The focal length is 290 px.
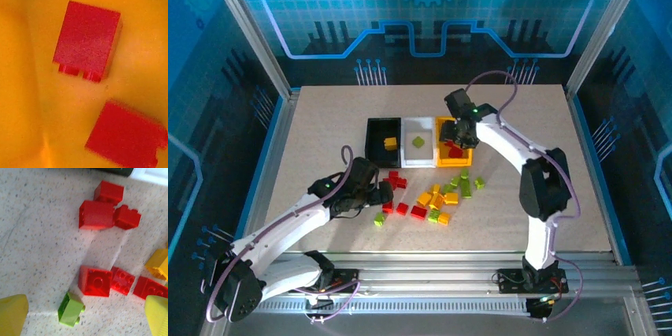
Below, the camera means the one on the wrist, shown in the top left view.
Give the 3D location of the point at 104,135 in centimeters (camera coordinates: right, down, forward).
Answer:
(1.2, 3.0, 16.6)

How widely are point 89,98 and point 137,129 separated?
0.05 metres

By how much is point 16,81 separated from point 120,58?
0.07m

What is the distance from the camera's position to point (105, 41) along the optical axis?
6.54 inches

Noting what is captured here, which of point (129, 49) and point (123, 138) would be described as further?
point (129, 49)

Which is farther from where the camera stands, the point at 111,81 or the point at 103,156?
the point at 111,81

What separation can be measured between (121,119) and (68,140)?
0.179ft

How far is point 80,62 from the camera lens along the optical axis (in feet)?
0.55

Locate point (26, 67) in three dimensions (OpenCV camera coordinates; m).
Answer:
(-0.038, -0.011, 0.190)

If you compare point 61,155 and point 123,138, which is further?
point 61,155

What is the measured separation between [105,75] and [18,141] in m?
0.07

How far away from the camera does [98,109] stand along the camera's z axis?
0.651 ft

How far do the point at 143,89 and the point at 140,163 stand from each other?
2.11 inches

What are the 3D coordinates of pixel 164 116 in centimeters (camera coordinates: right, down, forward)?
(5.4, 2.2, 19.0)

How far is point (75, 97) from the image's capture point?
0.20 m

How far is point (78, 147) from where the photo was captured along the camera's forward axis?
20.1 centimetres

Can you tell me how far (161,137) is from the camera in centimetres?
16.0

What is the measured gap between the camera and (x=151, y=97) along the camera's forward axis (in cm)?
19.2

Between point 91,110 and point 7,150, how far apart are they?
70mm

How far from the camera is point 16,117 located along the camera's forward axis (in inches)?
6.53

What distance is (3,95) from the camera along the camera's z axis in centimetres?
15.6
